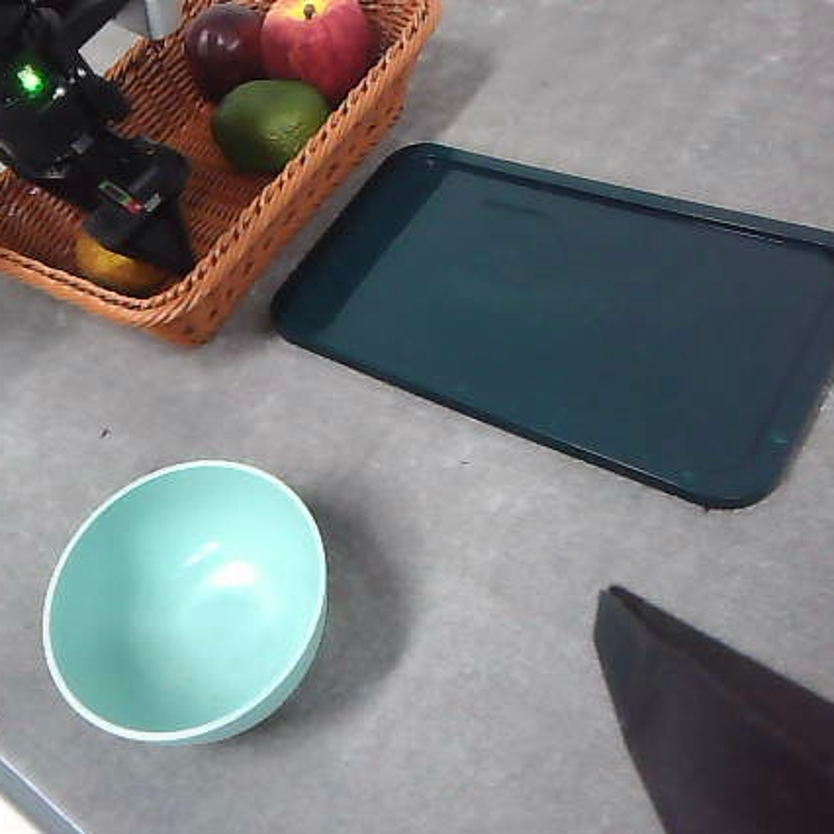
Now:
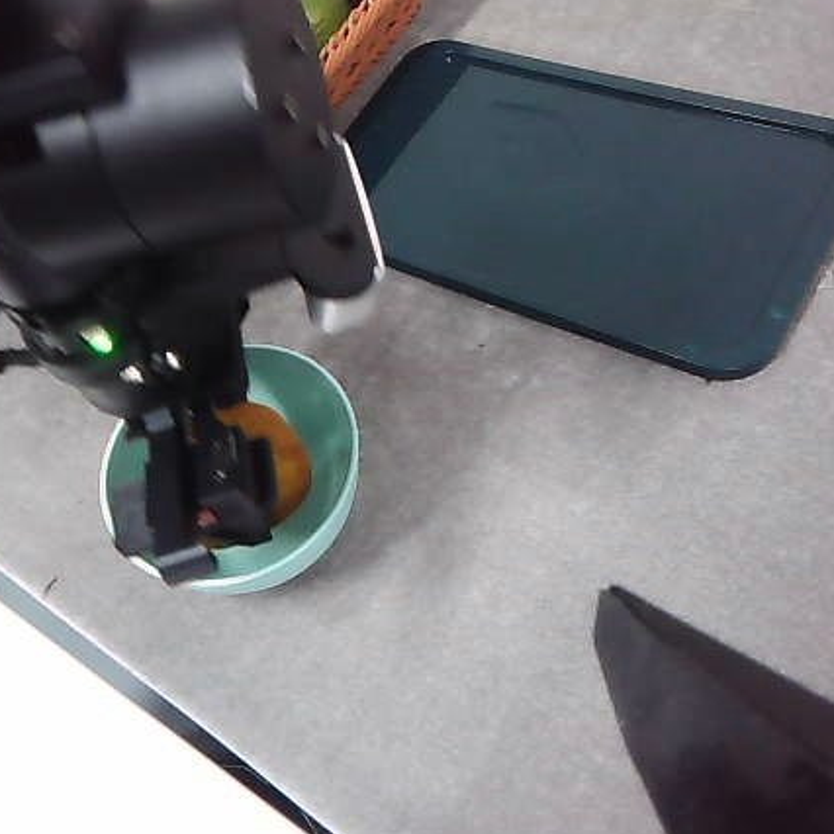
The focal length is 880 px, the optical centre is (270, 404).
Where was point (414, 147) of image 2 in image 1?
[394, 251]
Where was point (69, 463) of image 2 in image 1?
[20, 581]
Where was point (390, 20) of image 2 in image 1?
[371, 123]
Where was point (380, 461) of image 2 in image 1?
[354, 588]
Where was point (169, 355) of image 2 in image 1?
moved
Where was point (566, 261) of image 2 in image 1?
[553, 374]
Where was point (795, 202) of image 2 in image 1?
[793, 318]
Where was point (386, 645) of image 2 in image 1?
[356, 805]
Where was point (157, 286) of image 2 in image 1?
moved
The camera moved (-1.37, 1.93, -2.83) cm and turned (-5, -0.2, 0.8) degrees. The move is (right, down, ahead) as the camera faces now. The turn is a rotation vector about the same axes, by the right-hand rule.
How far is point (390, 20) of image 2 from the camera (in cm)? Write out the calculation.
Match in image 1: (371, 123)
Lens distortion: small
Without the rotation = (371, 123) rotated by (5, 0.2, -0.8) degrees = (373, 34)
Disparity in x = 373 - 390 = -17 px
Pixels from centre = 373 - 270 = 103 px
Depth = (focal length * move right - pixels from centre * move ahead) / disparity = (880 * (-1.37) - 103 * (-2.83)) / (-17) = (-1205.6 - (-291.49)) / (-17) = -914.11 / (-17) = 53.8 cm
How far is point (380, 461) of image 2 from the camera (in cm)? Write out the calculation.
Match in image 1: (354, 588)
Lens distortion: small
Without the rotation = (354, 588) rotated by (5, 0.2, -0.8) degrees = (358, 508)
Disparity in y = 508 - 461 = 47 px
Pixels from centre = 508 - 404 = 104 px
Depth = (focal length * move down - pixels from centre * move ahead) / disparity = (880 * 1.93 - 104 * (-2.83)) / 47 = (1698.4 - (-294.32)) / 47 = 1992.72 / 47 = 42.4 cm
